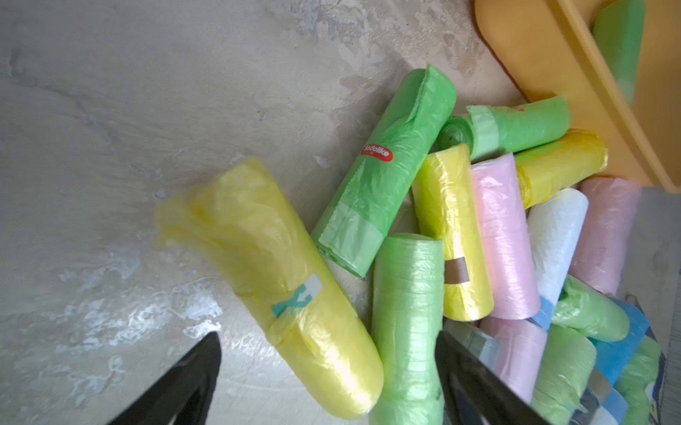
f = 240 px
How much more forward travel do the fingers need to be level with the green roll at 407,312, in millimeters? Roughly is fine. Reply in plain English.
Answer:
Approximately 49 millimeters.
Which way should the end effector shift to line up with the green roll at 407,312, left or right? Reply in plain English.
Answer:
Easy: right.
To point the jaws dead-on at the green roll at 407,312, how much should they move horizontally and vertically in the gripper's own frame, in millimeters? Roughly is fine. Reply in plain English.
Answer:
You'd move 52 millimeters to the right and 43 millimeters down.
